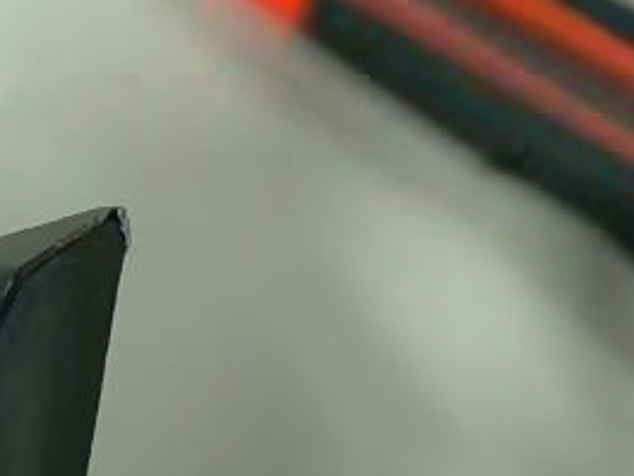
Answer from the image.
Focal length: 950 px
* **the spot at column 431, row 44 depth value:** 136 mm
* **lens-to-spot at column 133, row 37 distance:** 146 mm
* **real distance the spot at column 133, row 37 to the spot at column 342, row 296:** 51 mm
